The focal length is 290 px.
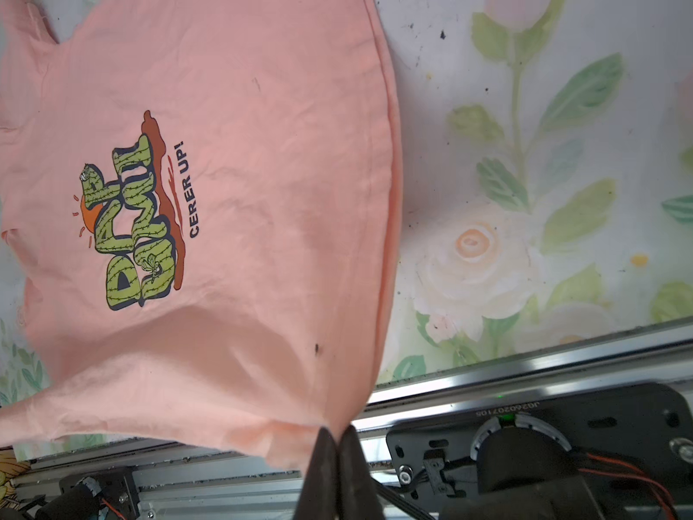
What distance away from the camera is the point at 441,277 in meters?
0.236

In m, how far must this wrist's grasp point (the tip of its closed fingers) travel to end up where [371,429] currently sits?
0.197

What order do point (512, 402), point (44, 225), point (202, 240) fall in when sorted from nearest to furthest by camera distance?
1. point (512, 402)
2. point (202, 240)
3. point (44, 225)

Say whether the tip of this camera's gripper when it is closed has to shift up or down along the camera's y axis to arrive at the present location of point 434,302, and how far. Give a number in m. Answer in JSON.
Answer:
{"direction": "up", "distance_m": 0.022}

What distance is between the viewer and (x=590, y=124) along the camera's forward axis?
0.653ft

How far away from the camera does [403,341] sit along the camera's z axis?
0.819ft

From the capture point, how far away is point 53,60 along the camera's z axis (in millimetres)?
408

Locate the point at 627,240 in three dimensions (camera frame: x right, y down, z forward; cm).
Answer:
(18.1, -1.2, 19.5)

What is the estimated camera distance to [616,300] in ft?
0.652

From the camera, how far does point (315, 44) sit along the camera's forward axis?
26.4 centimetres

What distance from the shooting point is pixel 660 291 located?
19.0 cm

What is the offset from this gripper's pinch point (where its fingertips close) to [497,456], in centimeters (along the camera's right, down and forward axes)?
(6.9, 2.4, 3.2)

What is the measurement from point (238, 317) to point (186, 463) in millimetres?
221

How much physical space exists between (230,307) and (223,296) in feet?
0.051

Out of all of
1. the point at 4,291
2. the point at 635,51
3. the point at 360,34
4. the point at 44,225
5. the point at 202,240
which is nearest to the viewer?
the point at 635,51

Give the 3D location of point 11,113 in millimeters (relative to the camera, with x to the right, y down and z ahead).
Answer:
(-533, -219, 457)

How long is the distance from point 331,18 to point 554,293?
272 millimetres

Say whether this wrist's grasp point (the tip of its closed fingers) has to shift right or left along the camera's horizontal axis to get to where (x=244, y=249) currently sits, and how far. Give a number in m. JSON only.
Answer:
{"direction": "left", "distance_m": 0.101}

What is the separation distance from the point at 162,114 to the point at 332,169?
0.227 meters

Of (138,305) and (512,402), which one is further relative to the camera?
(138,305)

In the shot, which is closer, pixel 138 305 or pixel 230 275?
pixel 230 275

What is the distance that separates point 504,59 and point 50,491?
88.4cm

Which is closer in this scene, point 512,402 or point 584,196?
point 512,402

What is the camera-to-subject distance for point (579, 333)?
0.211 m

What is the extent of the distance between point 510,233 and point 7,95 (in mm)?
739

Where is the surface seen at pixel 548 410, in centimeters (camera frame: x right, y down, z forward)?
(8.5, 5.9, 12.2)

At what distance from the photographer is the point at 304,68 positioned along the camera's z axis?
26.8cm
